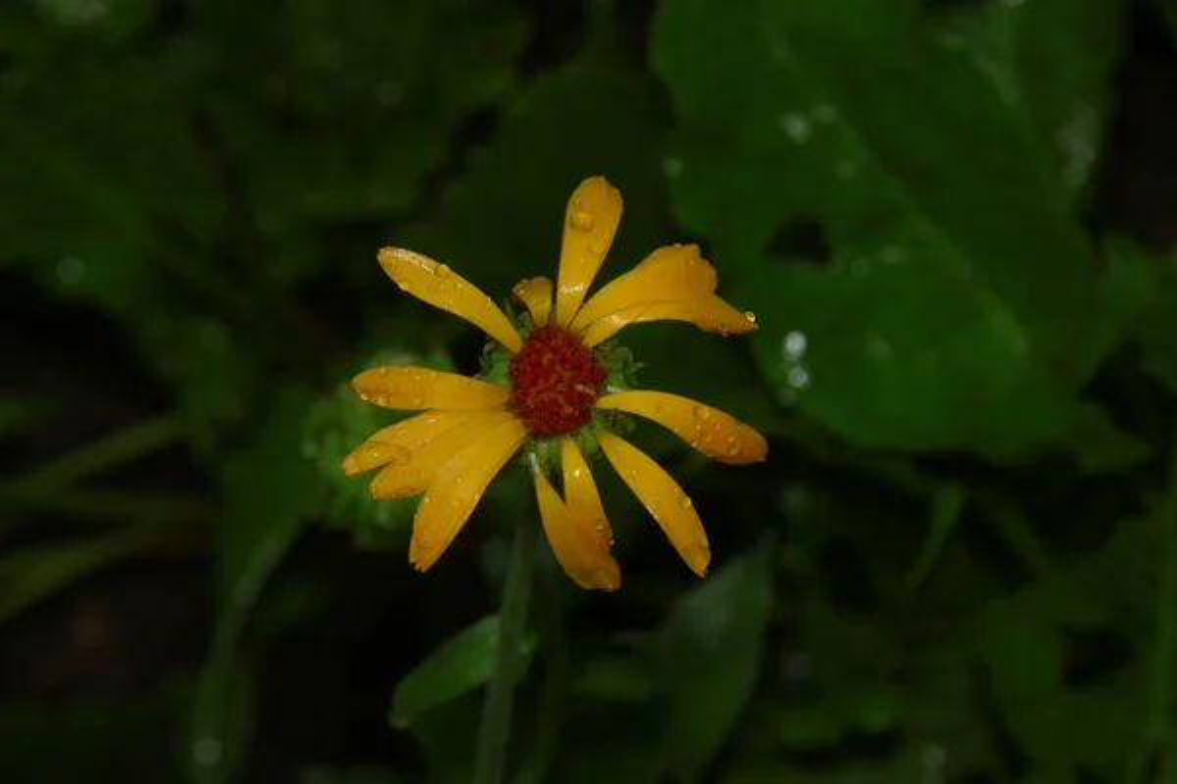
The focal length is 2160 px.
> Compared to 1 inch, is the yellow flower at (552,396) wider? True or false?
true
> Report the depth value at the flower disc florets at (554,383). Give it in inches. Answer in a sentence.
The depth is 10.0 inches.
> I need the width of the flower disc florets at (554,383). Give it in inches. Tell me briefly.
Approximately 0.5 inches.
> Give me the longest visible dimension of the wet petal at (662,298). Give it in inches. Tell me briefly.
close to 0.8 inches
> Tell me how wide the wet petal at (662,298) is. Give it in inches. Tell me briefly.
The wet petal at (662,298): about 0.3 inches.
